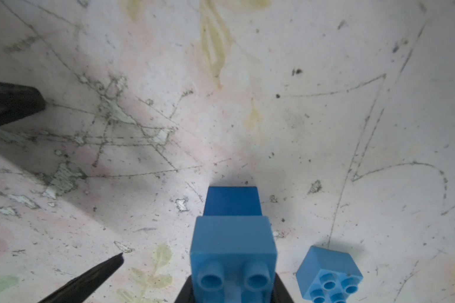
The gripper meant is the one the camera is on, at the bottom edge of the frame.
The light blue brick @ [232, 242] appears at a camera distance of 0.073 m.
In my own camera frame, to point at the light blue brick @ [232, 242] I have to go up.
